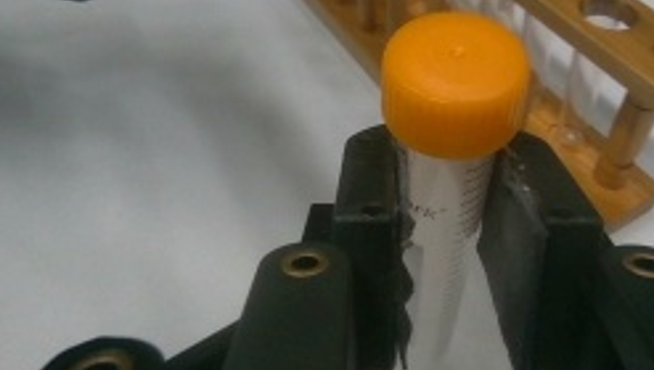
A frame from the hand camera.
(1) Is the surface at 258,149 in front of the orange cap seen at 454,83, as seen from the camera? Answer yes or no.
Solution: no
(2) Depth-wise, how much farther is the surface at 178,307 than the surface at 440,202? Tell me briefly.
Solution: Approximately 15.2 centimetres.
(3) How much distance separates the camera from the wooden rack seen at 647,67? Tell me briefly.
Solution: Approximately 18.6 centimetres.
